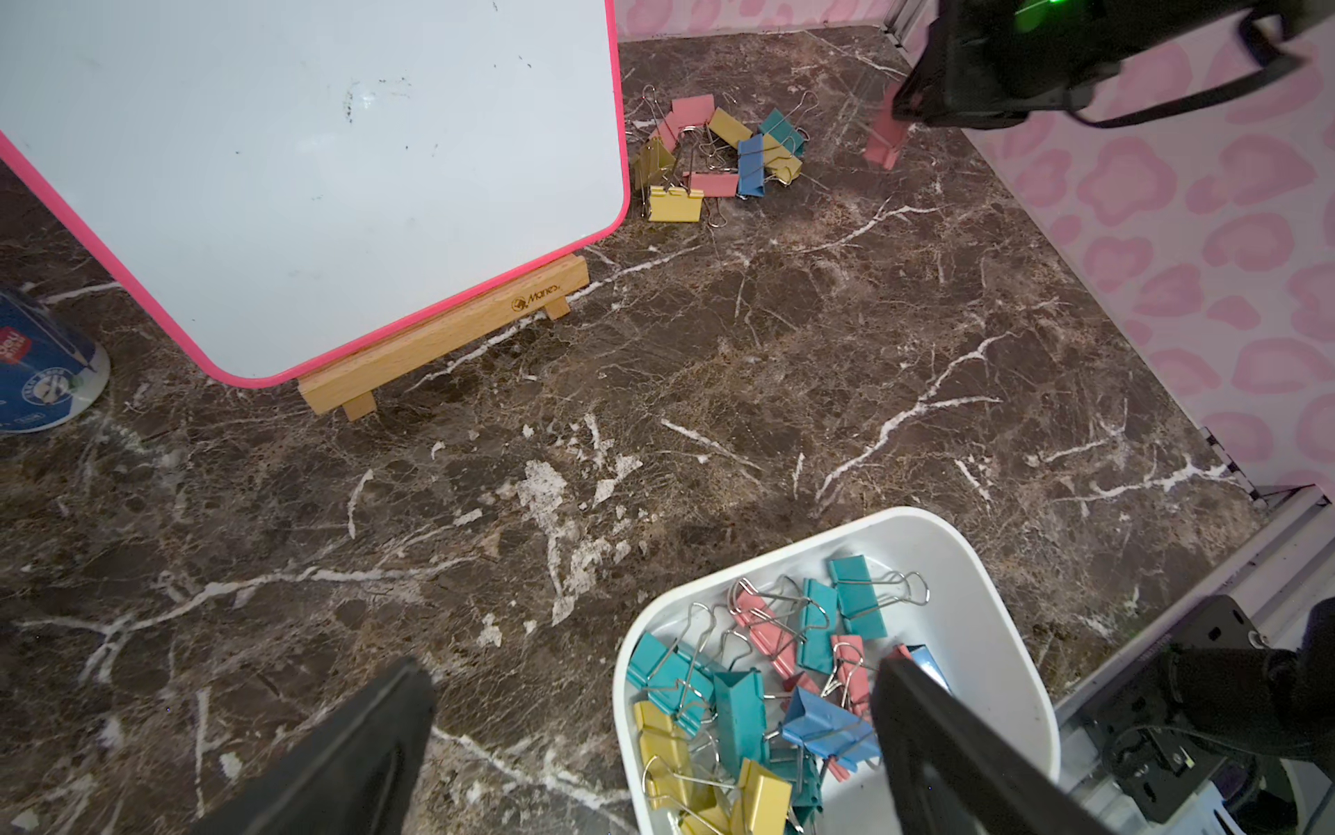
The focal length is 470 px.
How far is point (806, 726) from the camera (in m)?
0.262
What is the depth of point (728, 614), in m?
0.302
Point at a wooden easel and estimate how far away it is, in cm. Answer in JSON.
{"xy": [446, 339], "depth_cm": 29.6}
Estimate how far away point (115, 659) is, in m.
0.248
